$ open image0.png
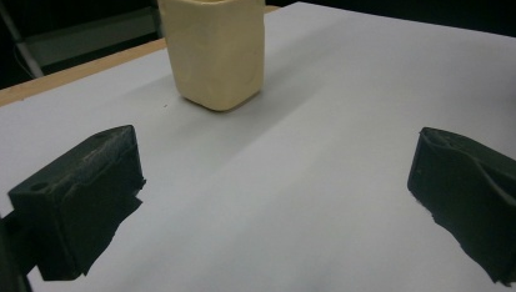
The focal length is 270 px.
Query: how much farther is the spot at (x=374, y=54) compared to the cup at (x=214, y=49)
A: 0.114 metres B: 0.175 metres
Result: B: 0.175 metres
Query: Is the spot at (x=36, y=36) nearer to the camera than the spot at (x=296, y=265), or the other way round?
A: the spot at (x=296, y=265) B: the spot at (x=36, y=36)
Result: A: the spot at (x=296, y=265)
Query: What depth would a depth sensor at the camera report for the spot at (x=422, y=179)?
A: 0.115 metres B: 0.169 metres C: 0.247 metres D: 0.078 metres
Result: D: 0.078 metres
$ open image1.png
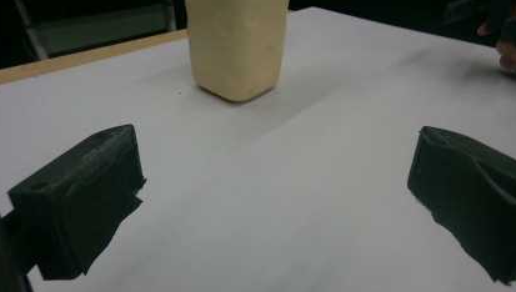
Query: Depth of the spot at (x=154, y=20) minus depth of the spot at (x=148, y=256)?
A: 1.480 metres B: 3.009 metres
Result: A: 1.480 metres
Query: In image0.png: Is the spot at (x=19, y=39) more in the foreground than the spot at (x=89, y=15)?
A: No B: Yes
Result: B: Yes
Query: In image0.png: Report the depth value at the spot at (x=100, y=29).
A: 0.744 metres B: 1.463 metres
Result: B: 1.463 metres
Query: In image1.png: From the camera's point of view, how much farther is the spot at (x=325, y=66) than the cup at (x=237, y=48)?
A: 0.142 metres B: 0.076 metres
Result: A: 0.142 metres
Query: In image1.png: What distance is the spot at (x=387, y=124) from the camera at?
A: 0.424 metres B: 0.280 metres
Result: B: 0.280 metres
